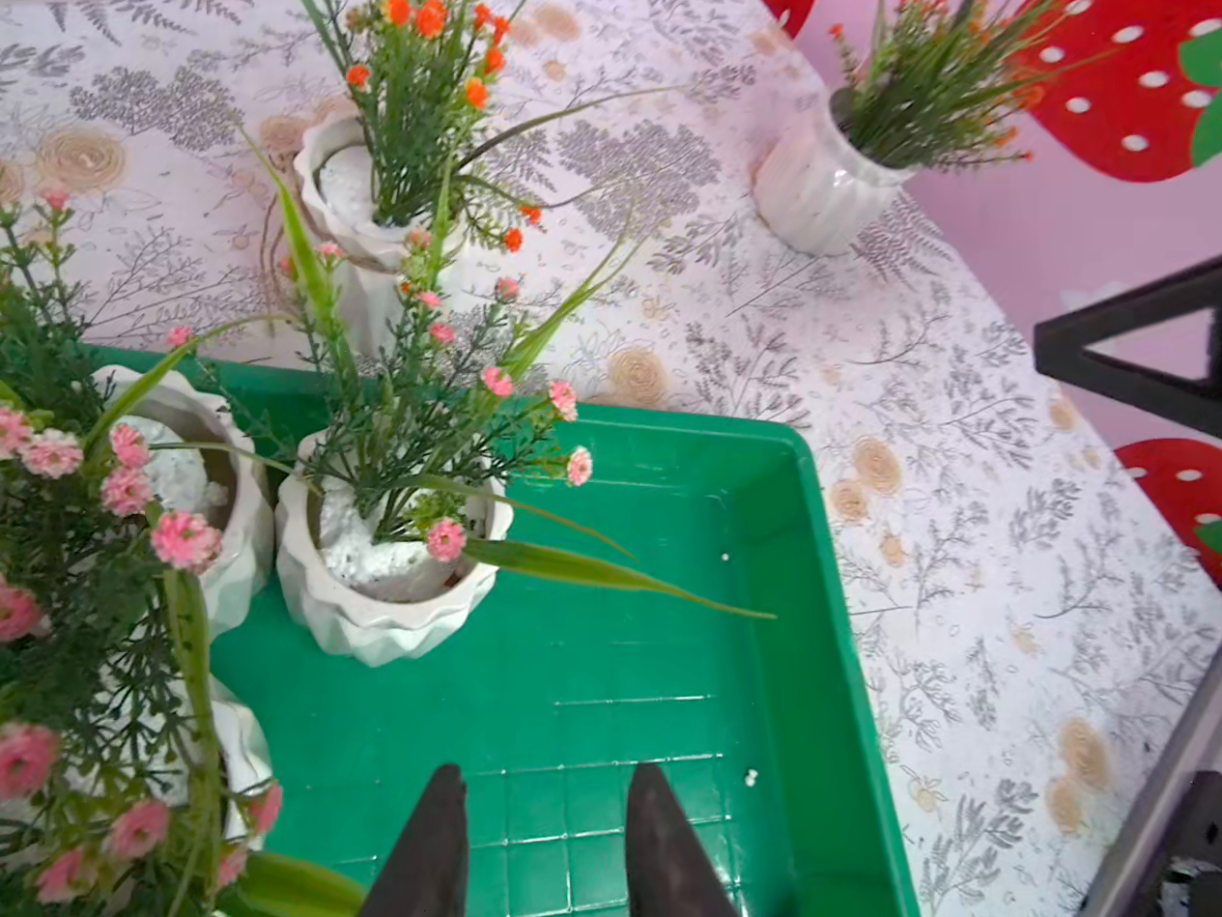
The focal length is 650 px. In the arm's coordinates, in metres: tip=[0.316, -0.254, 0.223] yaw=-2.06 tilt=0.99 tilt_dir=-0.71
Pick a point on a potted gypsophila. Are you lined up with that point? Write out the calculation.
Potted gypsophila: pixel (14, 616)
Where the gripper would land if it went straight down: (401, 788)
Error right in the picture ≈ -0.099 m
Error up in the picture ≈ 0.031 m
Picture right, in the arm's axes = (cos(yaw), sin(yaw)) = (cos(-2.06), sin(-2.06)) = (-0.470, -0.883)
Picture up, in the arm's axes = (-sin(yaw), cos(yaw)) = (0.883, -0.470)
Move = error right × picture right + error up × picture up = -0.099 × (-0.470, -0.883) + 0.031 × (0.883, -0.470) = (0.074, 0.073) m
New position = tip + move = (0.316, -0.254) + (0.074, 0.073) = (0.390, -0.181) m
Length of the move = √(0.074² + 0.073²) = 0.104 m
Lined up (within 0.02 m)? 0.104 ≥ 0.02, so no
